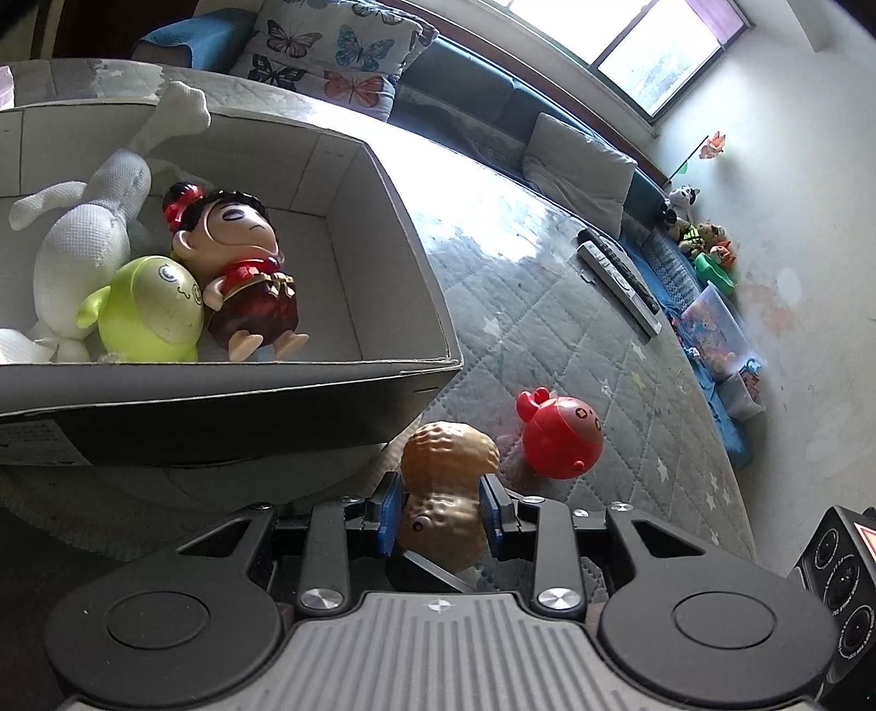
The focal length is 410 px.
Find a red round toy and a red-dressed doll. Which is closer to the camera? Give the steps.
Red round toy: at (561, 430), depth: about 21.4 cm
Red-dressed doll: at (223, 233), depth: about 15.4 cm
Comparison: 15.4 < 21.4
Closer to the camera: red-dressed doll
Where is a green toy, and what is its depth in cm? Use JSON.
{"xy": [147, 314], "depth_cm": 11.8}
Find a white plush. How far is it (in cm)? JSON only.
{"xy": [110, 213], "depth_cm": 12.3}
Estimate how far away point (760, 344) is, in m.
1.54
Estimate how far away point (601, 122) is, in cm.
189.3
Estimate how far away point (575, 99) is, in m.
1.78
